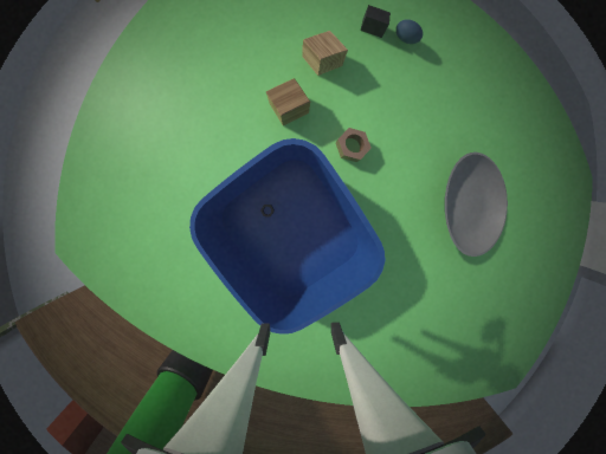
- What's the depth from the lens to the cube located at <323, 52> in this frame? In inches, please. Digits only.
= 6.8
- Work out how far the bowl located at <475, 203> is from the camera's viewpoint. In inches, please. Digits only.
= 9.1
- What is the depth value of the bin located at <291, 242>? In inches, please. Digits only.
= 9.2
